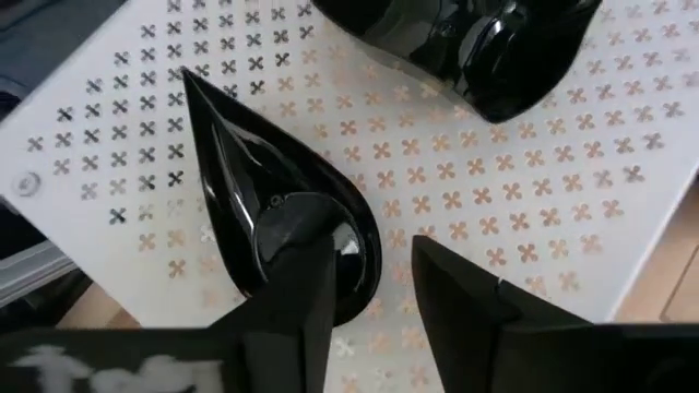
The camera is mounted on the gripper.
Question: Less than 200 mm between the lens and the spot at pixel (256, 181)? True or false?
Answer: true

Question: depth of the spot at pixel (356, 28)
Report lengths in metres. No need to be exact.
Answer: around 0.11 m

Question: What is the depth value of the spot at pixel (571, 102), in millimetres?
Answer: around 138 mm

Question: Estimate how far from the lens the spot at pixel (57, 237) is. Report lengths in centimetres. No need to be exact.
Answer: around 13 cm

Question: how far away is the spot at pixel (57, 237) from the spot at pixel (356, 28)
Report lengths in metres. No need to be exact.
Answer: around 0.13 m

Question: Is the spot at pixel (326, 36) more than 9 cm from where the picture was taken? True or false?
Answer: true

